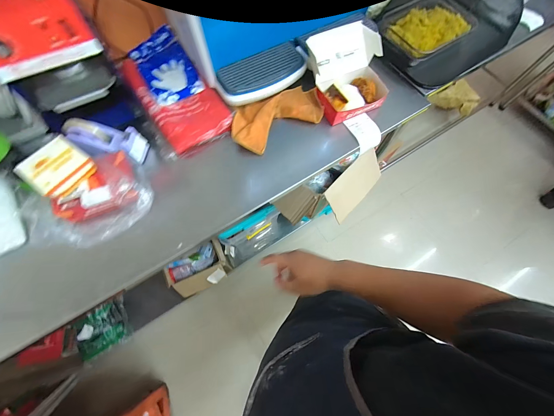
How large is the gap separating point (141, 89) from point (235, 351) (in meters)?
1.23

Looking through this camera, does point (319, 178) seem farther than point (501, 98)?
No

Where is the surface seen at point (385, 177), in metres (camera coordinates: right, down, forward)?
(0.734, -0.207, 1.652)

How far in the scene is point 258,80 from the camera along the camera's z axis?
2.248 ft

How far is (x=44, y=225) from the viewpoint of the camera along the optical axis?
54.4 cm

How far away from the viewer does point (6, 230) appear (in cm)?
57.4

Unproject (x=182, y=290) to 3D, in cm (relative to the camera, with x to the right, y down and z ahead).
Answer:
(-43.9, 38.5, 113.4)

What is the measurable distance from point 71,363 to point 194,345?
21.84 inches

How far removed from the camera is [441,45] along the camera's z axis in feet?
2.67

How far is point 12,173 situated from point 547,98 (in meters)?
2.97

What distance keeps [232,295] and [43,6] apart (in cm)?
120.5

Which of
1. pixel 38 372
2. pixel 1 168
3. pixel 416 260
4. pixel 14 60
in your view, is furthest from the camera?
pixel 416 260

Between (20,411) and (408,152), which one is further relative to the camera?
(408,152)

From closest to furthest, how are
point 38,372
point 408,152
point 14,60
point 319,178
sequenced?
point 14,60, point 319,178, point 38,372, point 408,152

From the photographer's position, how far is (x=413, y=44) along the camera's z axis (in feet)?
2.66

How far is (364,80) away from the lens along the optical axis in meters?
0.73

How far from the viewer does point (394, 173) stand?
1.61 meters

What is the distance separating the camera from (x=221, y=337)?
1.27m

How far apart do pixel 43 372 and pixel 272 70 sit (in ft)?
5.22

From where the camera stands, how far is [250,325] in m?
1.27

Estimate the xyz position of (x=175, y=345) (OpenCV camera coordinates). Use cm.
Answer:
(-50.8, 68.8, 122.5)

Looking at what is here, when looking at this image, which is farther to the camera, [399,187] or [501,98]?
[501,98]

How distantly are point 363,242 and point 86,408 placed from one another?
1.76 m
